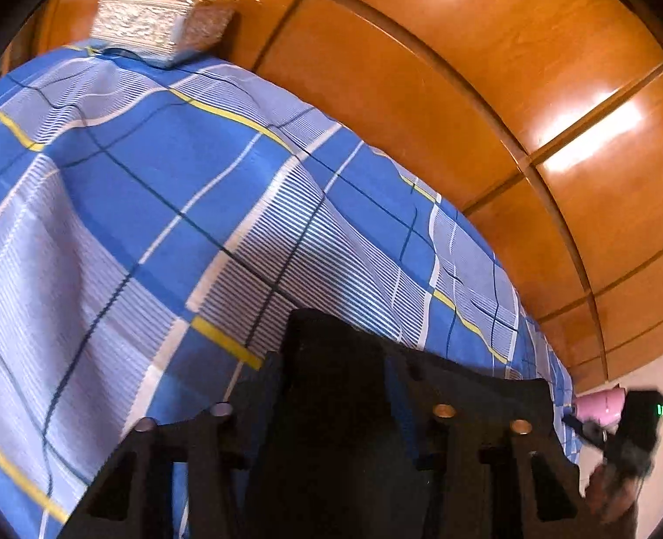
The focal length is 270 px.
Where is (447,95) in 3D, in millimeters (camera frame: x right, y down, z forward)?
(143, -218, 262)

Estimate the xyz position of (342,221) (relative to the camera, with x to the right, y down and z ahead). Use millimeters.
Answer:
(9, -41, 231)

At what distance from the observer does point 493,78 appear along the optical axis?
223mm

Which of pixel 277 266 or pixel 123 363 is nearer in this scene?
pixel 123 363

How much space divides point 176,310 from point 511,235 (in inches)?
17.95

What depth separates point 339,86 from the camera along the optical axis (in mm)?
295

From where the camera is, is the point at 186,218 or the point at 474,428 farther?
the point at 186,218

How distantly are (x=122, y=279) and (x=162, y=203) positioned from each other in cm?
5.9

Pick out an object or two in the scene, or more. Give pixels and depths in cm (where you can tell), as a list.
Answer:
- clear-wrapped package (160, 22)
- shiny wooden wardrobe (487, 113): 26.1 cm
- pants (335, 367): 14.9 cm

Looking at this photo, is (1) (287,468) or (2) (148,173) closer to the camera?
(1) (287,468)

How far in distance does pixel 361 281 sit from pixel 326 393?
96mm

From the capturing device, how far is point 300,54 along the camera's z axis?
0.269 m

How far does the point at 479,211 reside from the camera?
365 millimetres

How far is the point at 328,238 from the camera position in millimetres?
211

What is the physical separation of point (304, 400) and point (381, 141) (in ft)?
1.092

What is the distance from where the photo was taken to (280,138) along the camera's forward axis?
24.4 cm

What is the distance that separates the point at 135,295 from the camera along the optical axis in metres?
0.116

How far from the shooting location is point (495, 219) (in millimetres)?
362
